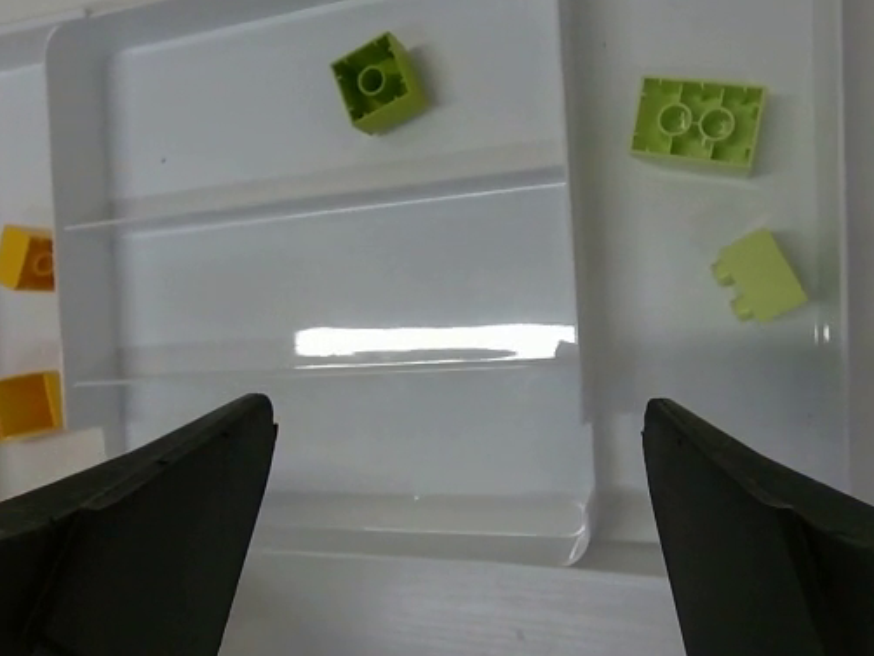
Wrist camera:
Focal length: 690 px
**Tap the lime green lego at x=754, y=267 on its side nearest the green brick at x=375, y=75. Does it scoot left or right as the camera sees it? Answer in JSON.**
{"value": "right"}

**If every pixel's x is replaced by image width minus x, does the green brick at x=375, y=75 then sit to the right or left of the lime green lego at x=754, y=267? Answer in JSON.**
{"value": "right"}

